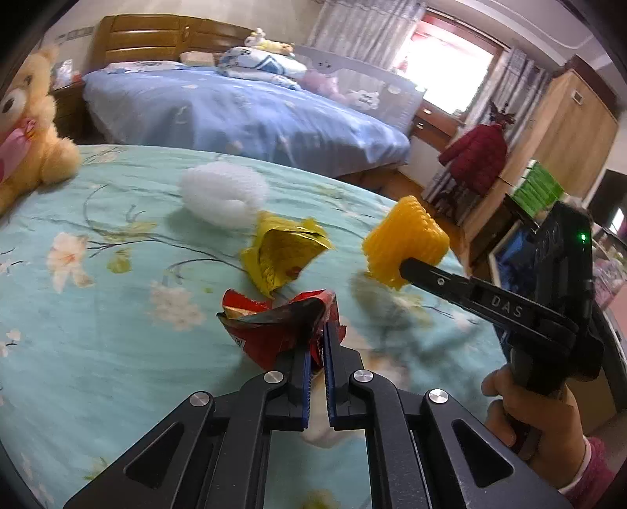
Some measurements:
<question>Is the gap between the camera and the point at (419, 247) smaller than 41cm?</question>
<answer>Yes.</answer>
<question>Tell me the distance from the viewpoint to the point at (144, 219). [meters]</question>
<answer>About 0.187m.</answer>
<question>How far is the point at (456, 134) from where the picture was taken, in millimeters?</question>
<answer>About 1882mm.</answer>
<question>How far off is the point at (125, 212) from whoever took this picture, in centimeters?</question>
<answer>About 18.2cm.</answer>
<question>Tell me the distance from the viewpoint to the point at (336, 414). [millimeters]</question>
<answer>About 63mm.</answer>
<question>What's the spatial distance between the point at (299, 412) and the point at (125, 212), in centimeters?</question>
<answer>About 24.3cm.</answer>
